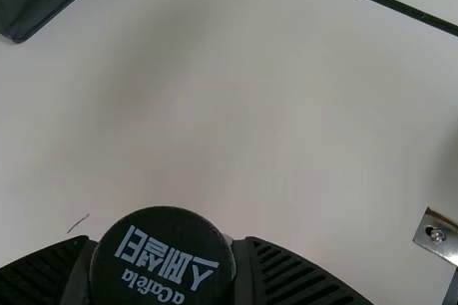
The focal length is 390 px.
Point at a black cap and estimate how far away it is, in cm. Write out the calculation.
Pixel: (164, 266)
Edge pixels: (91, 267), (230, 291)
Size in the image = √((230 - 91)² + (291 - 267)²) = 141 px
Physical size ≈ 3.8 cm
Distance = focal length × physical size / size in the image = 390 × 3.8 / 141 = 10.5 cm
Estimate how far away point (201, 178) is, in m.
0.343
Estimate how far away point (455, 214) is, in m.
0.338
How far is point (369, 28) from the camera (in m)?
0.427
